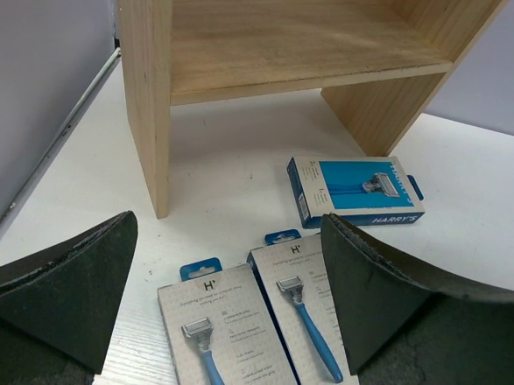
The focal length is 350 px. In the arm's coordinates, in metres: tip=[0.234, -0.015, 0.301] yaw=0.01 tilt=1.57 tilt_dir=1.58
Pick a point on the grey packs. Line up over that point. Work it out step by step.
Grey packs: at (227, 333)
Where the gripper would land: (191, 352)
Offset right in the picture ~ 0.036 m
Offset up in the picture ~ 0.020 m
Picture right, in the arm's axes = (cos(yaw), sin(yaw)) = (cos(0.01), sin(0.01)) = (1.000, 0.010)
Picture up, in the arm's axes = (-sin(yaw), cos(yaw)) = (-0.010, 1.000)
Move = offset right * picture right + offset up * picture up = 0.036 * (1.000, 0.010) + 0.020 * (-0.010, 1.000) = (0.036, 0.020) m
Target = tip + move = (0.234, -0.015) + (0.036, 0.020) = (0.270, 0.005) m
Length of the move = sqrt(0.036**2 + 0.020**2) = 0.041 m
Lined up already (within 0.02 m)? 0.041 >= 0.02, so no
